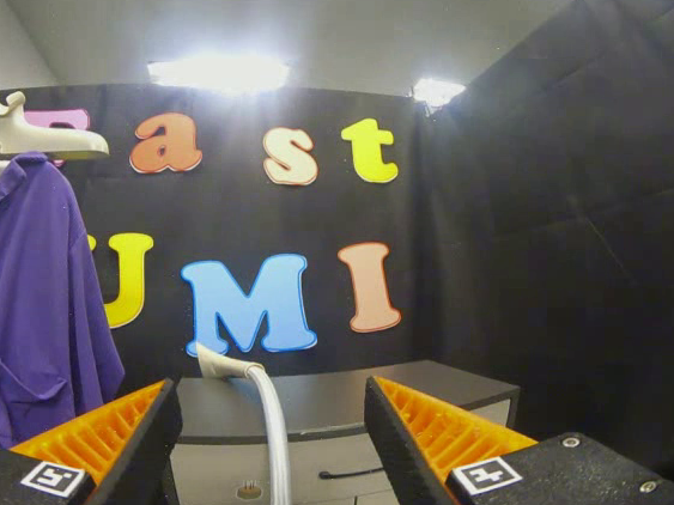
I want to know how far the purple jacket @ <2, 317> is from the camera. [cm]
Estimated at 36.3 centimeters.
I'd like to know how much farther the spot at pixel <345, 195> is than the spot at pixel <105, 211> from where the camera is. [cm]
About 21.7 centimeters.
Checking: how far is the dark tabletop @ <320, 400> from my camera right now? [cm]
Maybe 59.9 centimeters.
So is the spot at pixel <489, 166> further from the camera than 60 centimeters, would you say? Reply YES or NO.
YES
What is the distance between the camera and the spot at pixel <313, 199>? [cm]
Approximately 118.1 centimeters.
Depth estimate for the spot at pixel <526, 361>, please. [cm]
Around 87.4 centimeters.
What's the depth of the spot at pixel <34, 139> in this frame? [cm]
46.8 centimeters or so.
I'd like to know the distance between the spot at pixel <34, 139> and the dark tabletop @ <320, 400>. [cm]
Roughly 67.9 centimeters in a straight line.
